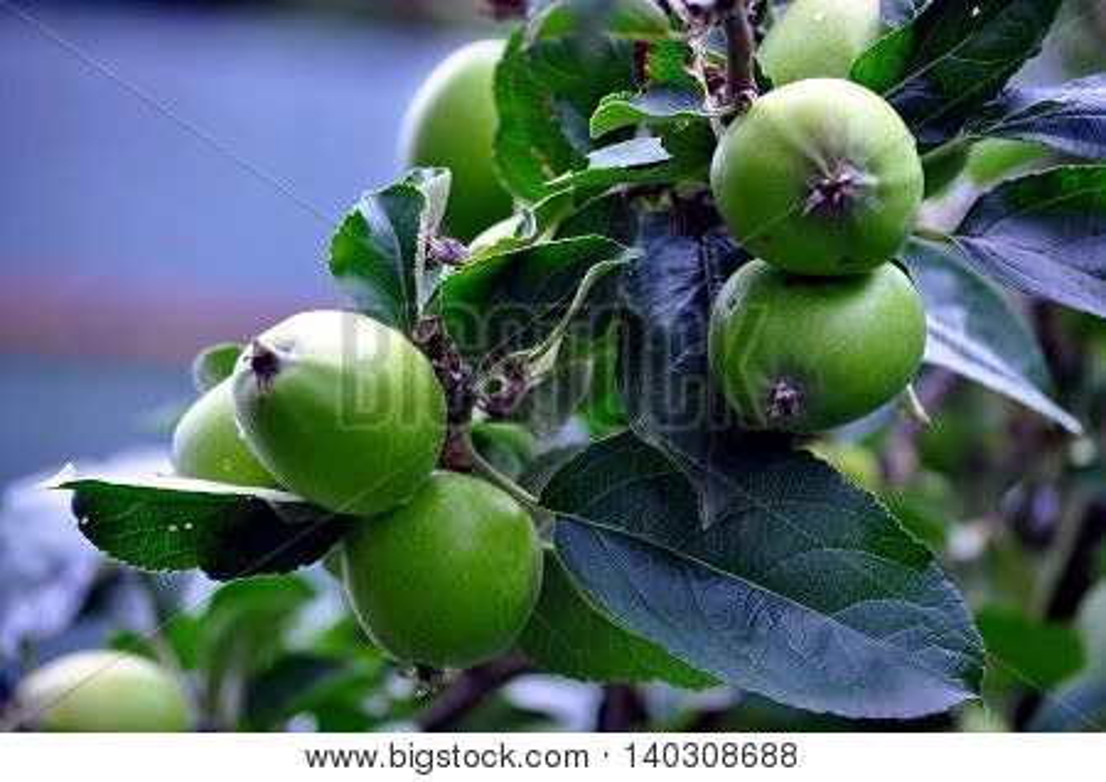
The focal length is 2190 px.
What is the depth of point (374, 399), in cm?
40.9
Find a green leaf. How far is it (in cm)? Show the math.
Pixel: (768, 579)
Edge pixels: (546, 485), (979, 667)
Apparent size = √((979 - 546)² + (667 - 485)²) = 470 px
Physical size ≈ 9.3 cm
Depth = focal length · physical size / apparent size = 2190 · 9.3 / 470 = 43.3 cm
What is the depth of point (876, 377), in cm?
41.8
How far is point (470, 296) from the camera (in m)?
0.428
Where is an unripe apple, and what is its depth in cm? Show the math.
Pixel: (814, 345)
Edge pixels: (711, 357), (925, 333)
Apparent size = √((925 - 711)² + (357 - 333)²) = 215 px
Physical size ≈ 4.1 cm
Depth = focal length · physical size / apparent size = 2190 · 4.1 / 215 = 41.8 cm
